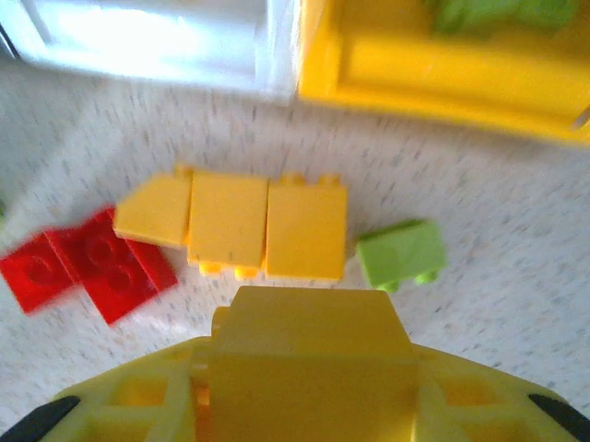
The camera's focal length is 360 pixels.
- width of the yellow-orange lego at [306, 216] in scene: 31 millimeters
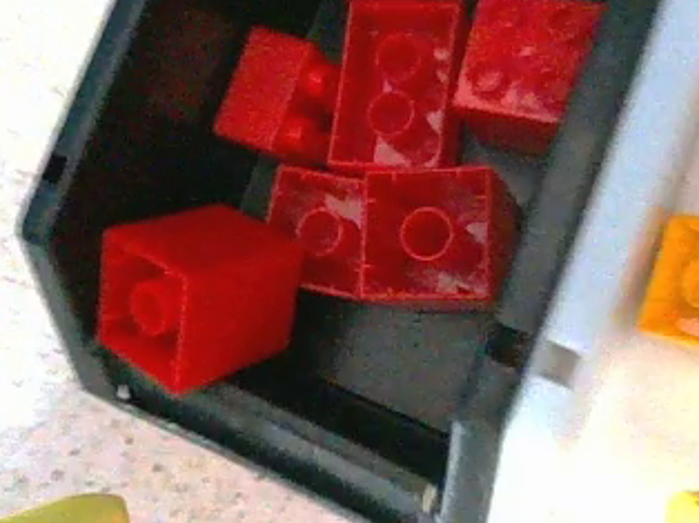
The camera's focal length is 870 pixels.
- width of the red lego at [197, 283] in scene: 49 millimeters
